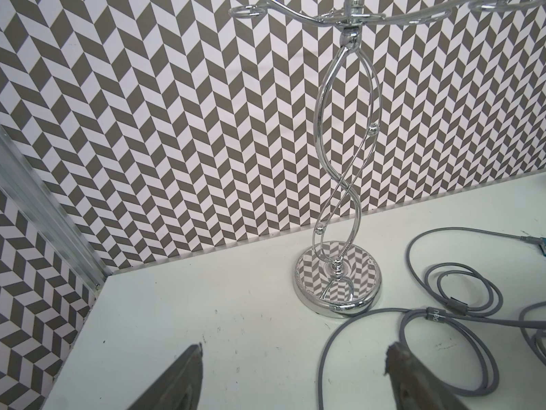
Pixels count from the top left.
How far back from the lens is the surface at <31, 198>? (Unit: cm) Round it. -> Estimated at 37 cm.
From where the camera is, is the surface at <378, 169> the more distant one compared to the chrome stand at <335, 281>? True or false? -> True.
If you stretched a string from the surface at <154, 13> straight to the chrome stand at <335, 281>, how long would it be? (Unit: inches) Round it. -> It comes to 17 in.
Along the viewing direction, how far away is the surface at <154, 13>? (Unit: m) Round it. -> I'd say 0.32 m.
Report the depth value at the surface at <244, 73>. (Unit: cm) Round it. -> 37 cm.
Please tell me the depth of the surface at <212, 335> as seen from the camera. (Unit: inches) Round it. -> The camera is 13 in from the surface at <212, 335>.
